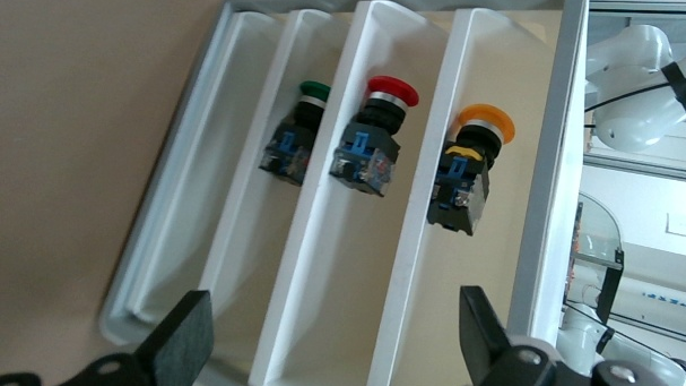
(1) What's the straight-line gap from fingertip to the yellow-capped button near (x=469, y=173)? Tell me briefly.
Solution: 0.120 m away.
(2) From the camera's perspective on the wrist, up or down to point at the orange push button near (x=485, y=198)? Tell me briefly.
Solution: Up.
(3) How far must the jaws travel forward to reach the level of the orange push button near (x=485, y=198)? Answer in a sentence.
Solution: The orange push button near (x=485, y=198) is 0.107 m ahead.
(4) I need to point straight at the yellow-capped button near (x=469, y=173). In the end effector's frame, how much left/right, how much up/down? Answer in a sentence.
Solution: The alignment correction needed for the yellow-capped button near (x=469, y=173) in the end effector's frame is 0.071 m right and 0.031 m up.
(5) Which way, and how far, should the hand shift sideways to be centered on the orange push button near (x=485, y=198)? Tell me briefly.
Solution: Probably 0.084 m right.
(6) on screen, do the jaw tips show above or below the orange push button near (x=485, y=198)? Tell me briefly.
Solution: The jaw tips appear below the orange push button near (x=485, y=198) in the picture.
